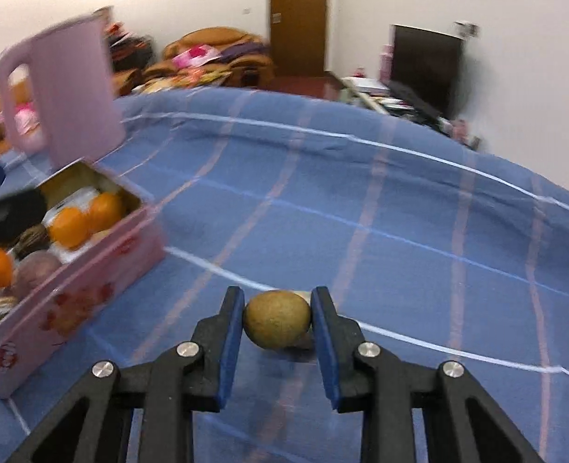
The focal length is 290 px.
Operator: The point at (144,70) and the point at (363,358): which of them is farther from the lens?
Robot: point at (144,70)
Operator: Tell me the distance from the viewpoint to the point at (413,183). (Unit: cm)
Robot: 24.8
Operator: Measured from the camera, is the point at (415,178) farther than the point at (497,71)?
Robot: no
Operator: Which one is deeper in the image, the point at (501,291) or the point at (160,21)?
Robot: point at (160,21)
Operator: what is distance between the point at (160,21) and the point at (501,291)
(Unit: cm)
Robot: 456.7
